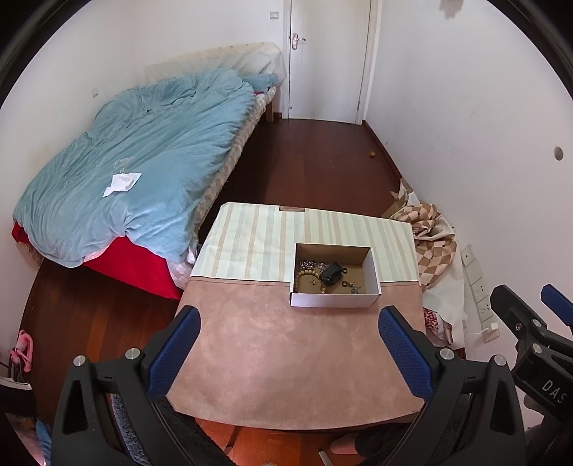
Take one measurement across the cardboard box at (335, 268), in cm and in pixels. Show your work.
Real size ≈ 13.8 cm
Opposite edges: (334, 307), (336, 245)
Apparent size = √((336 − 334)² + (307 − 245)²) = 62 px
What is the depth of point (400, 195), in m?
1.060
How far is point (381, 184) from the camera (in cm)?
151.9
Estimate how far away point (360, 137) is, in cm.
203.3
